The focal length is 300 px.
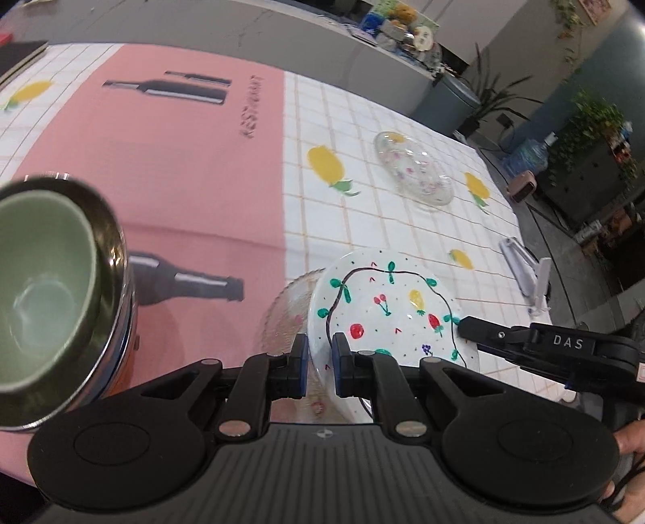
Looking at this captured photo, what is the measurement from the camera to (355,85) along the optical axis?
1.357 metres

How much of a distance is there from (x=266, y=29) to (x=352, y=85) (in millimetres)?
541

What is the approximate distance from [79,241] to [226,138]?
230 millimetres

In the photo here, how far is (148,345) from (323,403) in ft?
0.401

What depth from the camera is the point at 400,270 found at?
21.3 cm

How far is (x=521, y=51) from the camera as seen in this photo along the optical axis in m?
1.224

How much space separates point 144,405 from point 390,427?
61 mm

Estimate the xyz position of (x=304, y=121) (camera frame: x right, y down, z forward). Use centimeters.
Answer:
(-2.5, -19.9, 37.2)

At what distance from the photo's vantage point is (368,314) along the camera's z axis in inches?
7.42

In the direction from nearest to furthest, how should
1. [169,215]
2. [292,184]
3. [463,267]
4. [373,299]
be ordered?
[373,299]
[169,215]
[292,184]
[463,267]

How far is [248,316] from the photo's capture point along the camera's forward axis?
218mm

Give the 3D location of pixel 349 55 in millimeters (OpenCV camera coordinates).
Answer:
(128, -1042, 1197)

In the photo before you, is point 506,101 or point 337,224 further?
point 506,101

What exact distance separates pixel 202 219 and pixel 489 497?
0.255 metres

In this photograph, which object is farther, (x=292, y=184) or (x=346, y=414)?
(x=292, y=184)

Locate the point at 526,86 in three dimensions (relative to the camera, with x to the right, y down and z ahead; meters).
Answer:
(1.425, -1.282, 1.454)

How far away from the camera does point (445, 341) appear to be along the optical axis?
0.202 meters

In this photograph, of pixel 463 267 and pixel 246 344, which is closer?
pixel 246 344

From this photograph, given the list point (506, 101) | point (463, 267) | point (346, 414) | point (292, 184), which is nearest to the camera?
point (346, 414)

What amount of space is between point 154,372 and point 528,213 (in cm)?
241.4

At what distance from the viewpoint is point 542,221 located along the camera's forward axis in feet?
6.513

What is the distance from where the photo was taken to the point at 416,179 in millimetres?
411

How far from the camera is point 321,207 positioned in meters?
0.306
